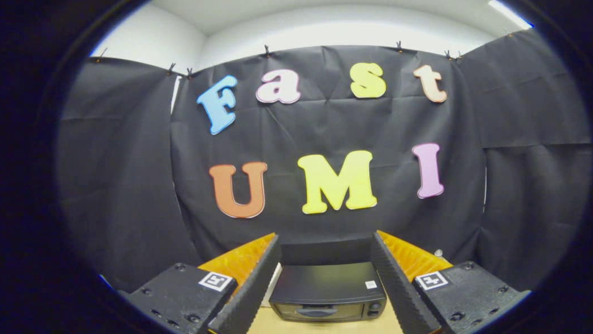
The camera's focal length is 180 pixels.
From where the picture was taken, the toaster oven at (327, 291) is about 41.6cm away.
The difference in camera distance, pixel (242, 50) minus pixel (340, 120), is 13.6cm.
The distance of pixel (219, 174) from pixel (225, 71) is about 72.3cm.
